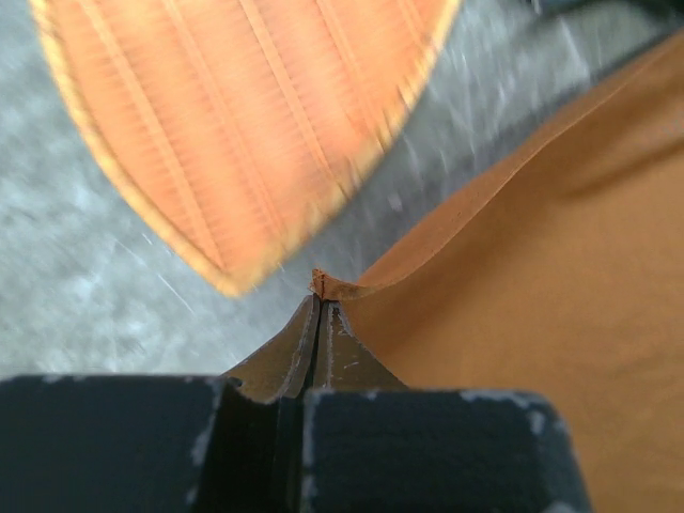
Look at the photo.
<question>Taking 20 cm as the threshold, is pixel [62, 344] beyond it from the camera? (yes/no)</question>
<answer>Yes</answer>
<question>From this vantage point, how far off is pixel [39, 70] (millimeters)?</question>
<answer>About 239 mm</answer>
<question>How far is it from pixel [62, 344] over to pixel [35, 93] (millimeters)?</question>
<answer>About 151 mm</answer>
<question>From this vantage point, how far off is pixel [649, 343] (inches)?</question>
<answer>About 11.3 in</answer>
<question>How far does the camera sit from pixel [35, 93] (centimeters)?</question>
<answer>About 24.1 cm</answer>
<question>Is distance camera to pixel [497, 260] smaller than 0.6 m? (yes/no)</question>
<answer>Yes</answer>
